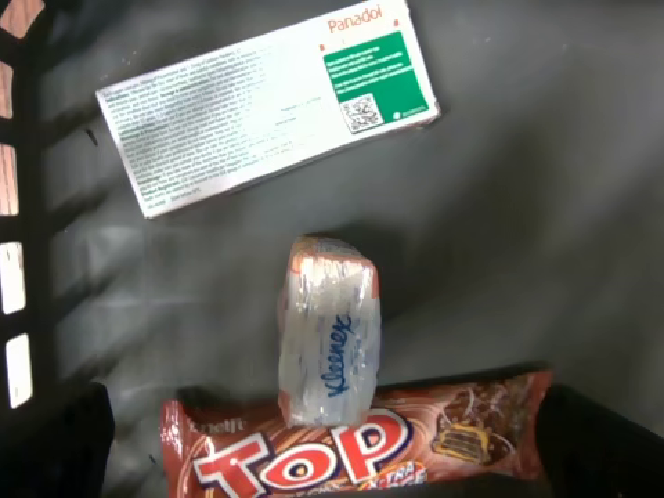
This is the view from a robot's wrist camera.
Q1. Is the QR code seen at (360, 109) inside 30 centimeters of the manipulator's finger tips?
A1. yes

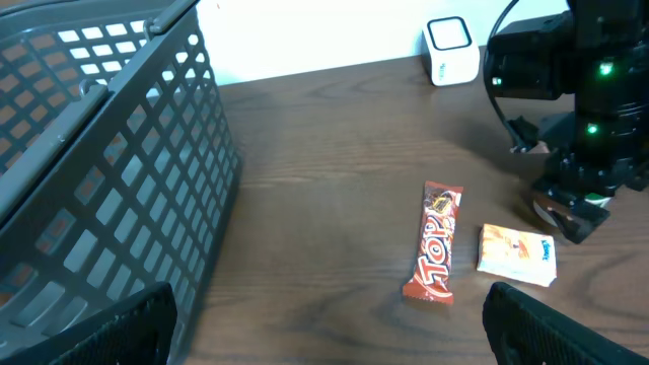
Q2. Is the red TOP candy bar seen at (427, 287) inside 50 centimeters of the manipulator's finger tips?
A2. yes

